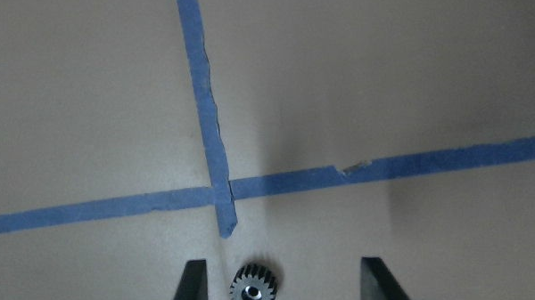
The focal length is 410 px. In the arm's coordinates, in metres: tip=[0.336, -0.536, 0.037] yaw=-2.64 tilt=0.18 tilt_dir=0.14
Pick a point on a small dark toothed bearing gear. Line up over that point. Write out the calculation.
Small dark toothed bearing gear: at (253, 287)
Where the gripper would land: (291, 246)
Offset right in the image ≈ -0.017 m
Offset up in the image ≈ -0.019 m
Image right, in the arm's axes = (cos(yaw), sin(yaw)) = (cos(-2.64), sin(-2.64)) = (-0.877, -0.481)
Image up, in the arm's axes = (-sin(yaw), cos(yaw)) = (0.481, -0.877)
Move = offset right × image right + offset up × image up = -0.017 × (-0.877, -0.481) + (-0.019) × (0.481, -0.877) = (0.006, 0.025) m
New position = tip + move = (0.336, -0.536) + (0.006, 0.025) = (0.342, -0.511) m
Length of the move = √(0.006² + 0.025²) = 0.026 m
Lined up before moving (within 0.02 m)? 0.026 ≥ 0.02, so no
